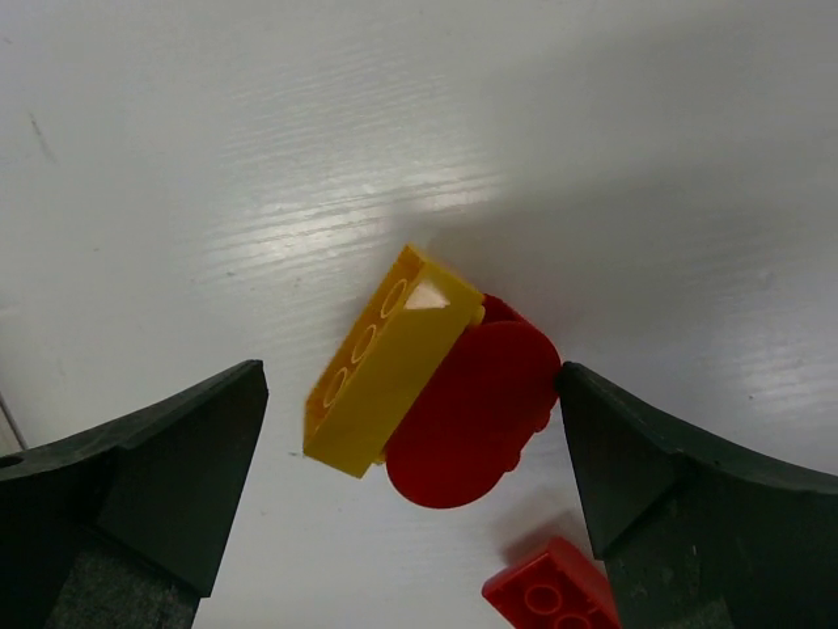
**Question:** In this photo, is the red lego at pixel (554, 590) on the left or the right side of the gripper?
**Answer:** right

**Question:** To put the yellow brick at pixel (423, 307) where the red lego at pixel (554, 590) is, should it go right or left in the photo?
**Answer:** right

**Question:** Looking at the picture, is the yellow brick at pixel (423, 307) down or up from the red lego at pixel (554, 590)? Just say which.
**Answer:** up

